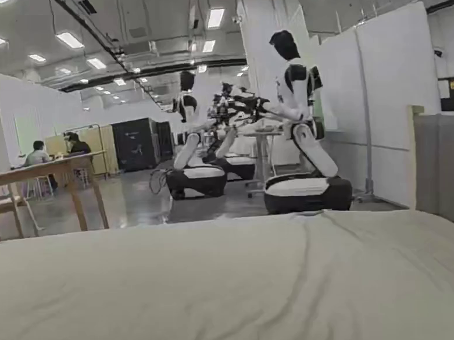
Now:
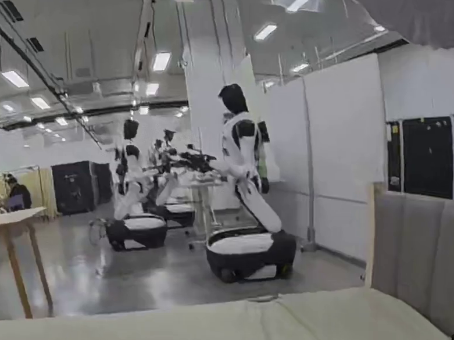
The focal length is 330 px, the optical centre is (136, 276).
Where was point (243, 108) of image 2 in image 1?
[295, 55]
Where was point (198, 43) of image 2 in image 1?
out of view
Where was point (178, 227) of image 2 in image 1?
[239, 180]
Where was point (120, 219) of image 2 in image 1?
[180, 168]
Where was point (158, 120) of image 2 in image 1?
[217, 77]
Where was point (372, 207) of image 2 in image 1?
[412, 130]
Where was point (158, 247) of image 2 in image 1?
[218, 196]
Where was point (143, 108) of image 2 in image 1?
[202, 67]
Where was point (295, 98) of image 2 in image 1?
[349, 49]
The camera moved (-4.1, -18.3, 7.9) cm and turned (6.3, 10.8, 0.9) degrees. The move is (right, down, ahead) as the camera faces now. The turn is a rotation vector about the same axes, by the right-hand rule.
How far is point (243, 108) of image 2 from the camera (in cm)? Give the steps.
In image 1: (295, 55)
Lens distortion: too large to triangulate
Estimated depth: about 223.0 cm
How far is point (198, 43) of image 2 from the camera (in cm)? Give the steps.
In image 1: out of view, so can't triangulate
Estimated depth: about 484.1 cm
